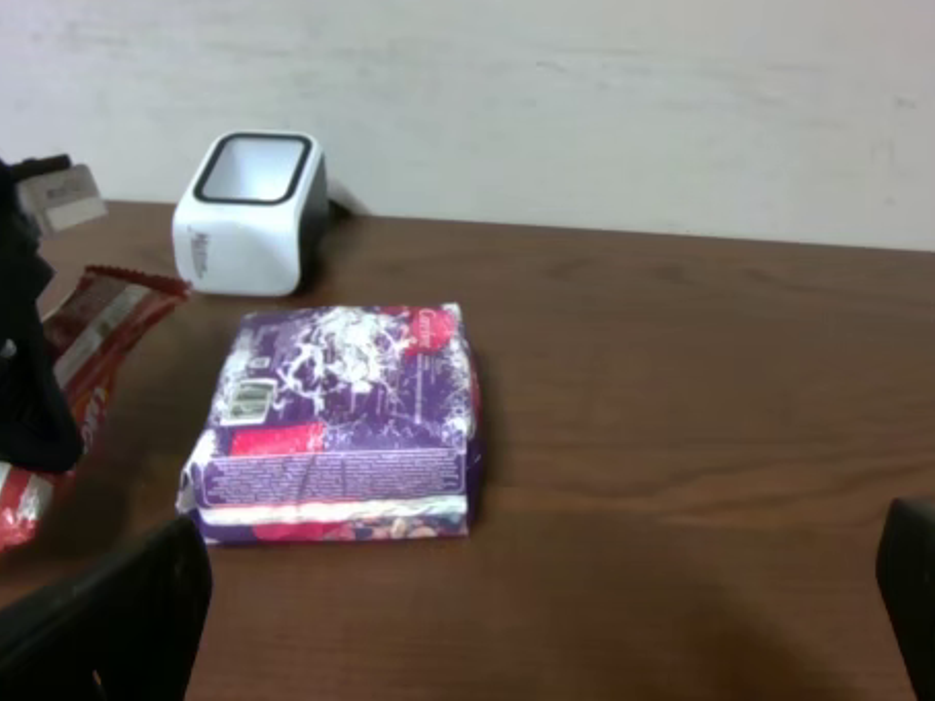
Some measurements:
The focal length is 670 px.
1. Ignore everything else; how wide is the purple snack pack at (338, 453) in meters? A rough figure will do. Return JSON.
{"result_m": 0.11}
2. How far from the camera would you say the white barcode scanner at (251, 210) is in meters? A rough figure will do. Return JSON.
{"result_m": 0.45}
